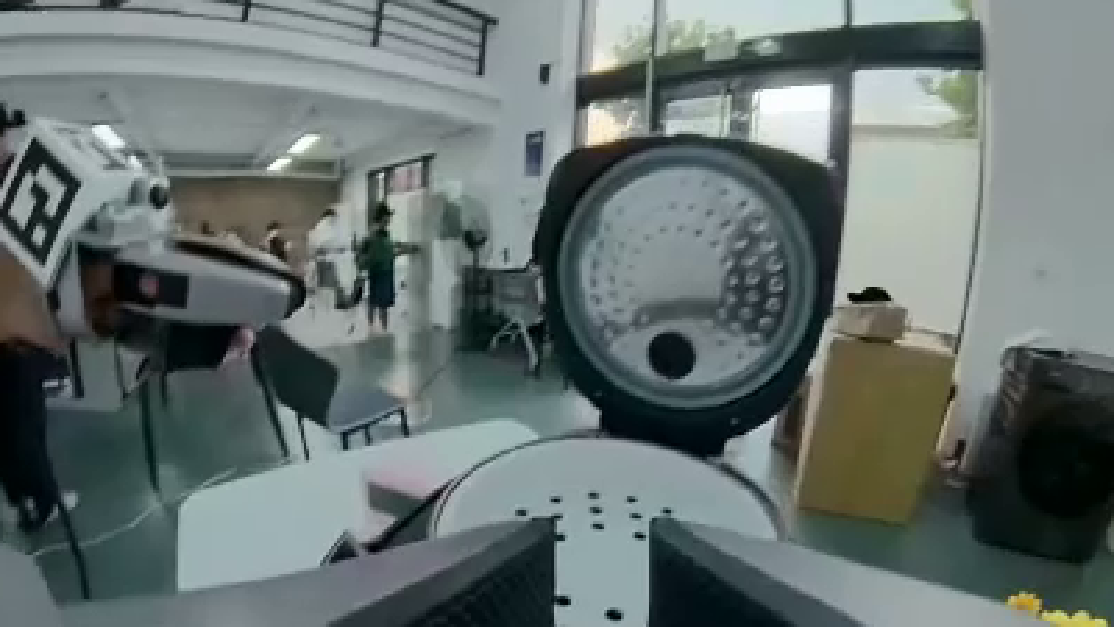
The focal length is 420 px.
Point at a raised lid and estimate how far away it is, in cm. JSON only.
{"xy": [689, 285], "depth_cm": 37.9}
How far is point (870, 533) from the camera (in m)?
1.563
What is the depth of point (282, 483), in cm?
52.3
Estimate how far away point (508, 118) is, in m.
4.351
